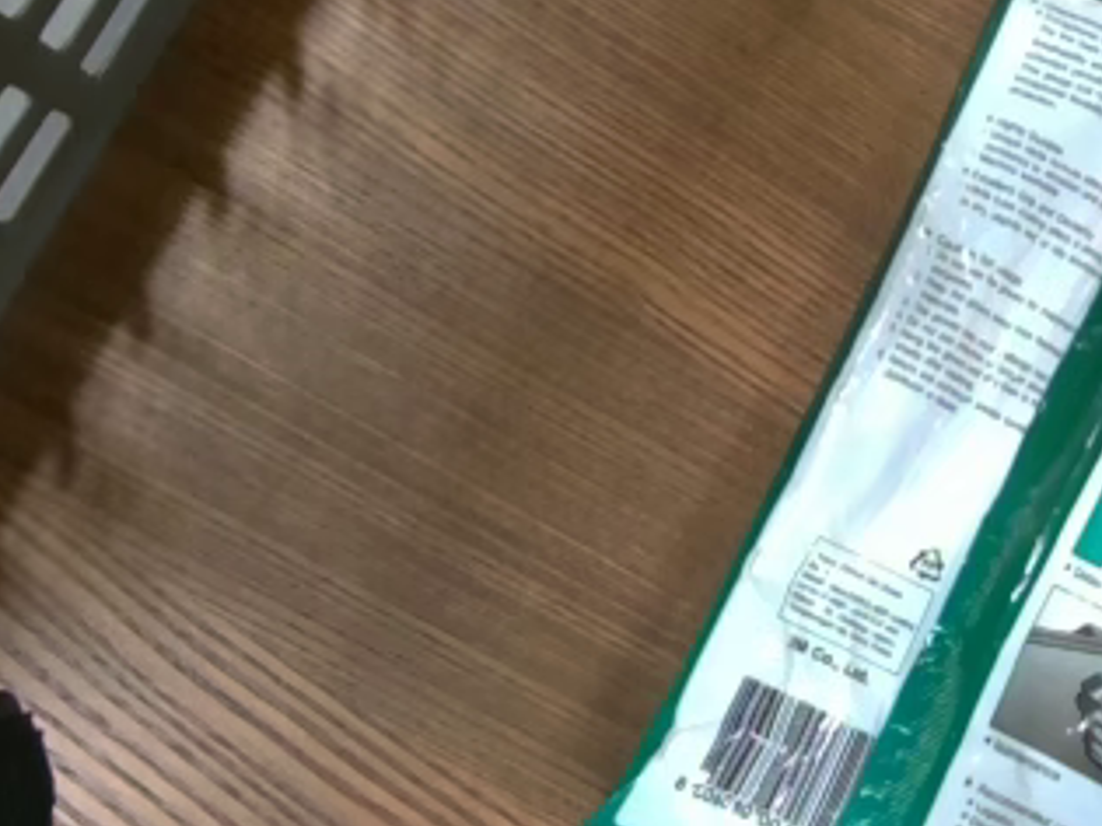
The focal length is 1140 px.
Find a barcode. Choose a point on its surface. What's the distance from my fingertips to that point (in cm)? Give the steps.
Where the fingertips would meet: pixel (634, 755), depth: about 9.5 cm
Barcode: pixel (785, 757), depth: about 26.8 cm
Ahead = object depth - fingertip depth = 26.8 - 9.5 = 17.3 cm
Right of the fingertips: about 3.4 cm
Down from the fingertips: about 6.2 cm
Distance = sqrt(ahead^2 + right^2 + down^2) = sqrt(17.3^2 + 3.4^2 + 6.2^2) = 18.7 cm
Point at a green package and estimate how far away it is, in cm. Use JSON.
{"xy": [900, 806], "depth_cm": 27.0}
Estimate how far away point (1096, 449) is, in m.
0.28
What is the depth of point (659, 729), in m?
0.27
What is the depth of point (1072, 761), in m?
0.27
